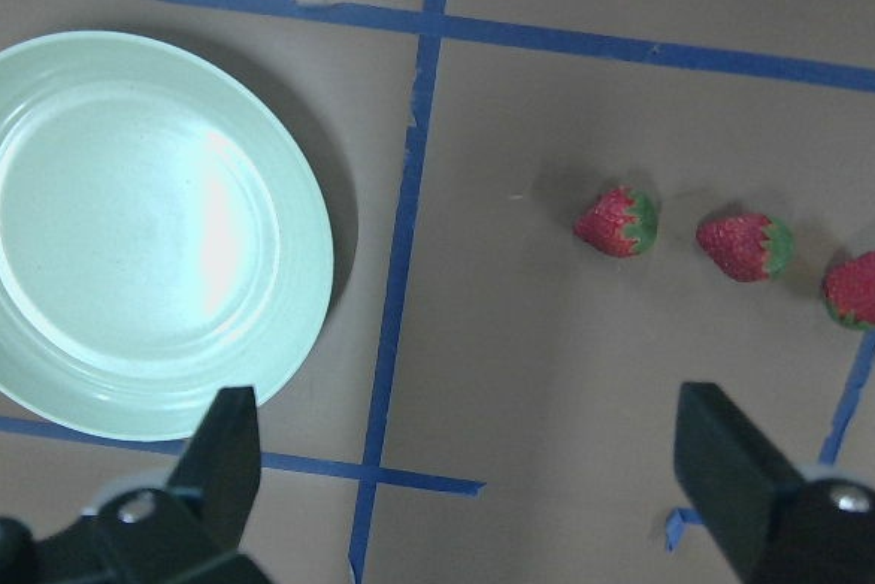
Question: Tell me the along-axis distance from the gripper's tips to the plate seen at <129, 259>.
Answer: about 0.182 meters

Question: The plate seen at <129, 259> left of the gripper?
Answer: yes

